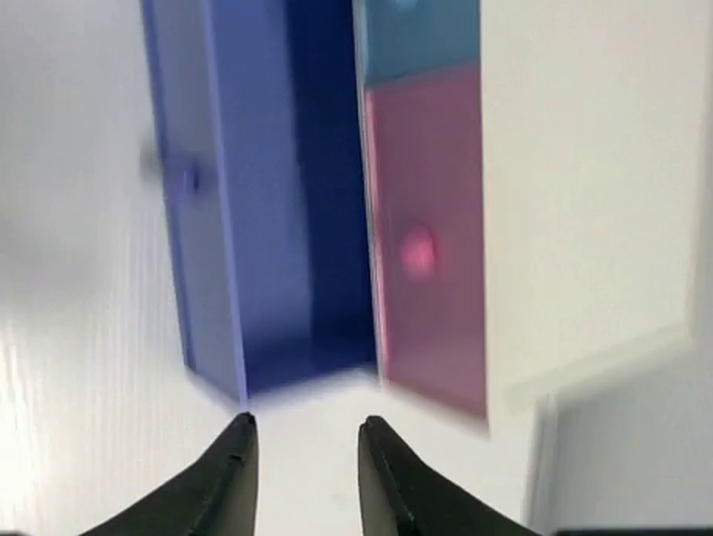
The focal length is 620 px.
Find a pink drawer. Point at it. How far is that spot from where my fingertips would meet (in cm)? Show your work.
Where the fingertips would meet: pixel (308, 433), depth: about 14.9 cm
Pink drawer: pixel (424, 117), depth: about 27.0 cm
Forward = object depth - fingertip depth = 27.0 - 14.9 = 12.1 cm
Right of the fingertips: about 4.9 cm
Down from the fingertips: about -12.2 cm
Distance = sqrt(forward^2 + right^2 + down^2) = sqrt(12.1^2 + 4.9^2 + (-12.2)^2) = 17.9 cm
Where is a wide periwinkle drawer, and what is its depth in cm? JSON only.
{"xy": [251, 39], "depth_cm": 34.1}
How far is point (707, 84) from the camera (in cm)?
31.6
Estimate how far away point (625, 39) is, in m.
0.272
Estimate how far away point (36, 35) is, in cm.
28.6
